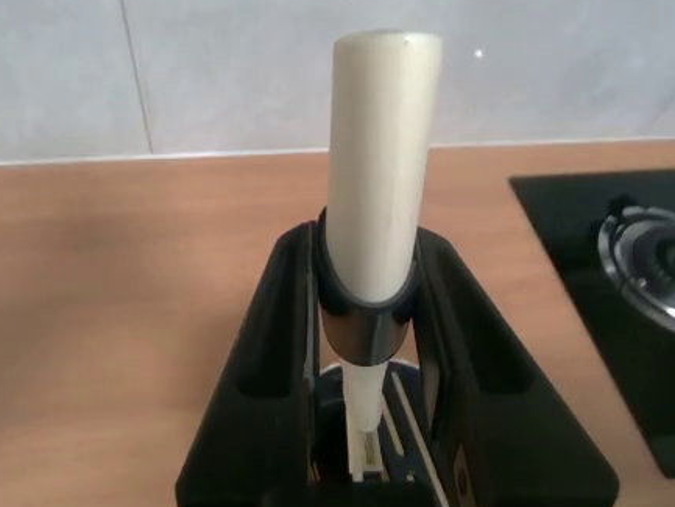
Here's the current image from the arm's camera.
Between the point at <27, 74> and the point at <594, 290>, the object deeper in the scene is the point at <594, 290>.
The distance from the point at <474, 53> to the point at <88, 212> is 52 cm.
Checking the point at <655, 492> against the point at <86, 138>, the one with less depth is the point at <655, 492>.
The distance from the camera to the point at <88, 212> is 58 cm.
